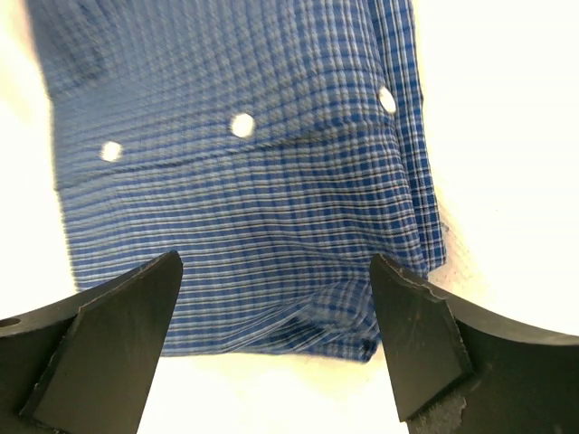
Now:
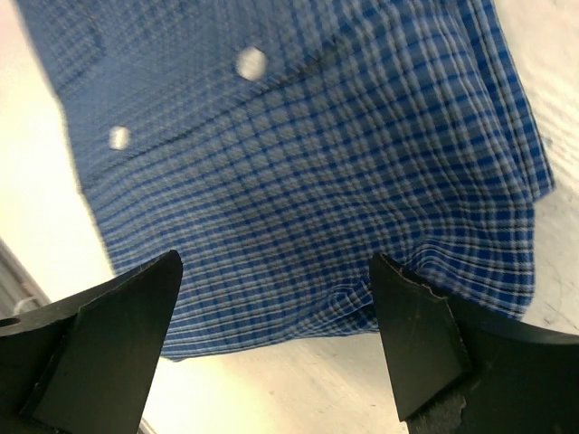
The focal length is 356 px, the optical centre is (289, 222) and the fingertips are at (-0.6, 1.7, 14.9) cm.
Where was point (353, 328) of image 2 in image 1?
[284, 348]
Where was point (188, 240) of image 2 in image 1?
[156, 251]
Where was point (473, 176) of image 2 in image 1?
[389, 248]
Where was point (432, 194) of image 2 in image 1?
[361, 253]
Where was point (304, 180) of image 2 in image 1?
[267, 222]
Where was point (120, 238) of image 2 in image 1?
[88, 238]
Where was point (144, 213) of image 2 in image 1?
[118, 221]
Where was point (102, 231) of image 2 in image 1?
[71, 228]
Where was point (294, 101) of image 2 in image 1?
[272, 162]
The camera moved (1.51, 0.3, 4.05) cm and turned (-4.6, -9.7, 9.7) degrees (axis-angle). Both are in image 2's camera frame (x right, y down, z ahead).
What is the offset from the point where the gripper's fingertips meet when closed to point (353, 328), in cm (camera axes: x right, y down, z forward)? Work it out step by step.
Same point in image 1: (284, 348)
Lens distortion: small
With the camera's turn undone = (284, 348) rotated by (4.6, 9.7, -9.7) degrees = (363, 313)
Parallax in y = 313 - 328 = -15 px
Pixels from centre = 313 - 222 = 91 px
Depth = (focal length × move down - pixels from centre × move ahead) / parallax = (356 × 0.3 - 91 × 4.05) / (-15) = (106.8 - 368.55) / (-15) = -261.75 / (-15) = 17.4 cm
Right of the camera = (x - centre x) × depth / focal length = (353 - 289) × 17.4 / 356 = 3.1 cm
Down from the camera = (y - centre y) × depth / focal length = (328 - 222) × 17.4 / 356 = 5.2 cm
Offset = (right, down, depth) - fingertips = (3.1, 5.2, 17.4) - (-0.6, 1.7, 14.9) = (3.7, 3.5, 2.5) cm
Between the fingers? no
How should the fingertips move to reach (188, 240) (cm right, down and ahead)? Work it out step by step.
Same point in image 1: (156, 251)
Lens distortion: small
With the camera's turn undone = (156, 251) rotated by (4.6, 9.7, -9.7) degrees = (225, 238)
Parallax in x = 225 - 188 = 37 px
Pixels from centre = 225 - 289 = -64 px
Depth = (focal length × move right - pixels from centre × move ahead) / parallax = (356 × 1.51 - (-64) × 4.05) / 37 = (537.56 - (-259.2)) / 37 = 796.76 / 37 = 21.5 cm
Right of the camera = (x - centre x) × depth / focal length = (188 - 289) × 21.5 / 356 = -6.1 cm
Down from the camera = (y - centre y) × depth / focal length = (240 - 222) × 21.5 / 356 = 1.1 cm
Offset = (right, down, depth) - fingertips = (-6.1, 1.1, 21.5) - (-0.6, 1.7, 14.9) = (-5.5, -0.6, 6.6) cm
Between the fingers? no
